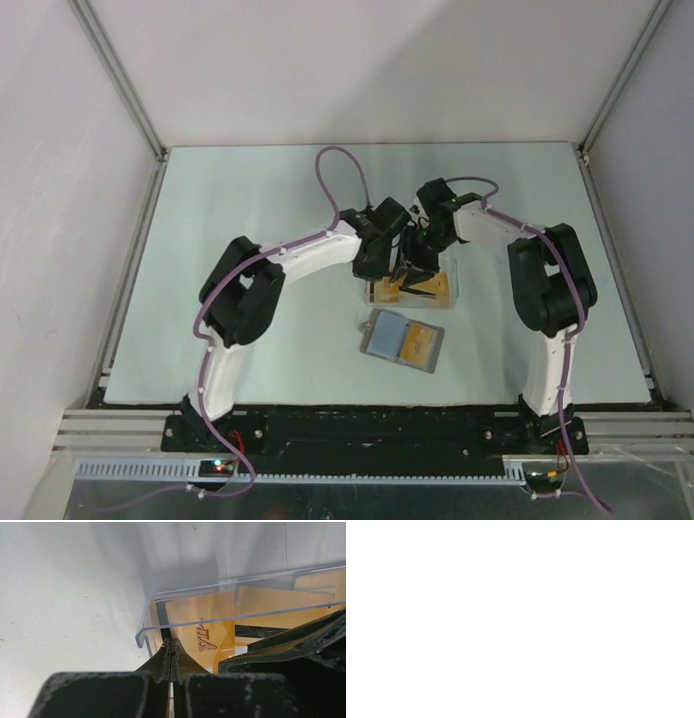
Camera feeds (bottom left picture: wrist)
farther object (the card marked VIP at pixel 212,634 | point 44,670) = point 44,670
point 80,612 vs point 129,660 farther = point 129,660
point 231,595 camera depth (centimeters) = 14
range to point 300,533 (centimeters) = 14
point 15,606 camera range (centimeters) = 15
depth of point 71,630 (centimeters) = 16
